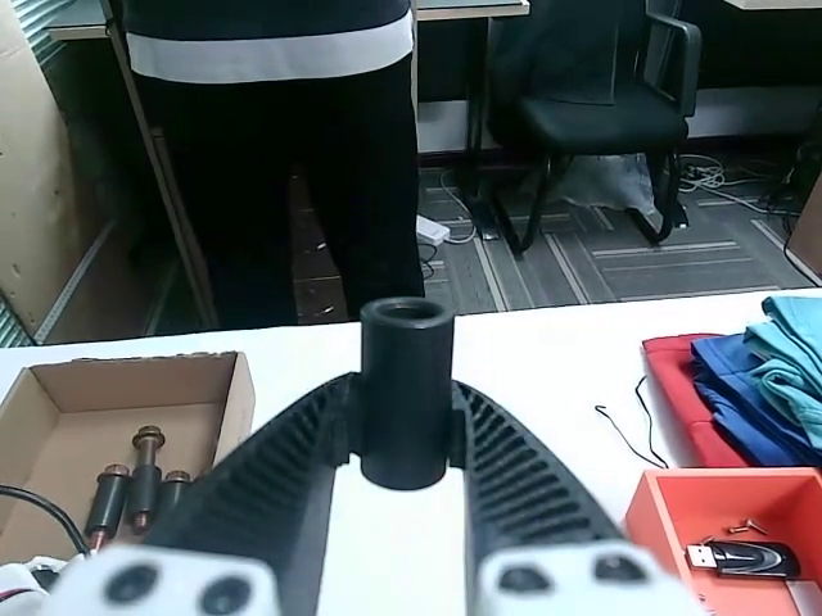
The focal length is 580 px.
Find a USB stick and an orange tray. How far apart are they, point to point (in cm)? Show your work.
USB stick: at (728, 557), depth ≈ 32.9 cm
Orange tray: at (718, 525), depth ≈ 35.3 cm
Difference in the image plane ≈ 1.1 cm
Depth difference = 35.3 − 32.9 = 2.4 cm
Distance = √(difference in the image plane² + depth difference²) = √(1.1² + 2.4²) = 2.6 cm
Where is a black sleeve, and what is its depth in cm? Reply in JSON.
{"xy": [406, 339], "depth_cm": 12.9}
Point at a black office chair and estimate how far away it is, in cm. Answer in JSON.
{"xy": [590, 77], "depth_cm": 161.6}
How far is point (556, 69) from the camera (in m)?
1.589
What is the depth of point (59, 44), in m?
1.418
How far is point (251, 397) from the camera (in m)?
0.419
